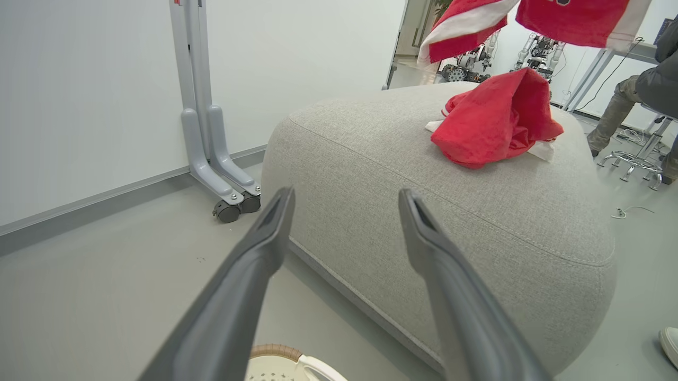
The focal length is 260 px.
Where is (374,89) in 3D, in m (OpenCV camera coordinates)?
(0.176, -0.469, 1.316)

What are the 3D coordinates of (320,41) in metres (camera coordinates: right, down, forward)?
(-0.064, -0.484, 0.892)

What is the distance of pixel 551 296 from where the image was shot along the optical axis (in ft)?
0.86

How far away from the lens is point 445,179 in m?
0.33

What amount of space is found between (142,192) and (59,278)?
0.27 metres

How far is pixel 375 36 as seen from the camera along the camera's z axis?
3.697 ft

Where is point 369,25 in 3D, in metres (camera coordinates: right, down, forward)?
(0.124, -0.648, 1.066)

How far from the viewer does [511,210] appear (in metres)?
0.30

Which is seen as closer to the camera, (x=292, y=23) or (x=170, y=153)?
(x=170, y=153)

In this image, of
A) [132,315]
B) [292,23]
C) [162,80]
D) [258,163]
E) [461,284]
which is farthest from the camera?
[258,163]

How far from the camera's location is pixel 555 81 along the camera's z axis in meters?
3.00

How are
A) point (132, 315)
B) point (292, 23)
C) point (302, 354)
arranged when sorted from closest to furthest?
1. point (302, 354)
2. point (132, 315)
3. point (292, 23)

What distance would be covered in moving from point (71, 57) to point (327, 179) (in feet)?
1.66

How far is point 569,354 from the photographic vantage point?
274 mm

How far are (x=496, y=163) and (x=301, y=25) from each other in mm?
720

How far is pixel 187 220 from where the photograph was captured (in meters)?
0.64

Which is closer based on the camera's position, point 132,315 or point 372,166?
point 372,166

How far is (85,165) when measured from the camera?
51.7cm

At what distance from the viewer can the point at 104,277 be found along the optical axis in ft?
1.58

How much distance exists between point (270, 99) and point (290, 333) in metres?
0.66

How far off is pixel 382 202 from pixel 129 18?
23.05 inches

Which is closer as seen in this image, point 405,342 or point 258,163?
point 405,342

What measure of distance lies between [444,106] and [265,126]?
561 mm
